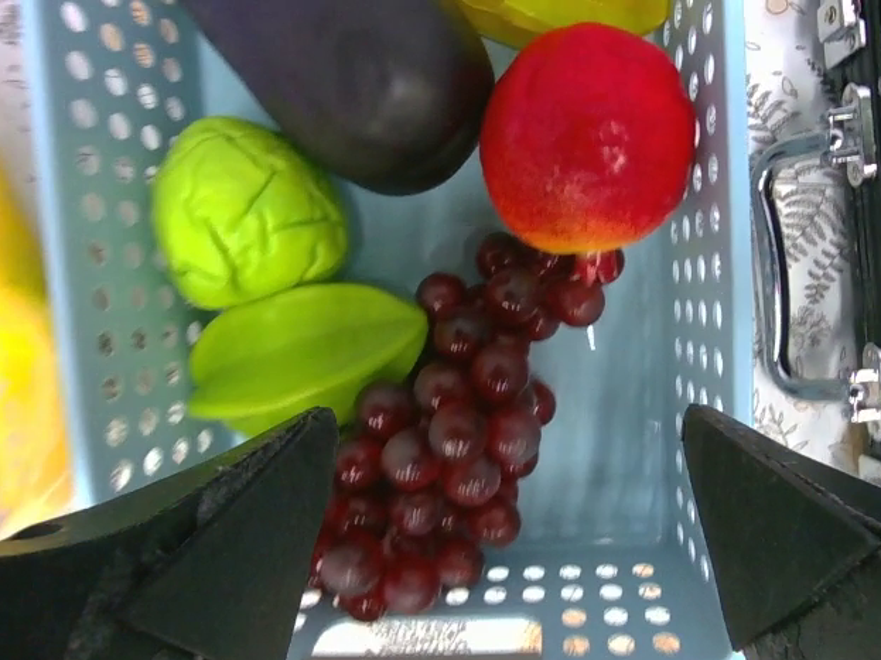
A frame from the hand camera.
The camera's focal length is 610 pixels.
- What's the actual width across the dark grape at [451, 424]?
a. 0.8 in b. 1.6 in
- a
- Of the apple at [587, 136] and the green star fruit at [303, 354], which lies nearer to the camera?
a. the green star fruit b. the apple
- b
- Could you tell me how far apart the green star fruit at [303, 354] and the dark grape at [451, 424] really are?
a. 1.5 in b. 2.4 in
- b
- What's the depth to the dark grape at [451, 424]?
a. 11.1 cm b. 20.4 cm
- b
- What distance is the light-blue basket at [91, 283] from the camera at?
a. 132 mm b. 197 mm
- b
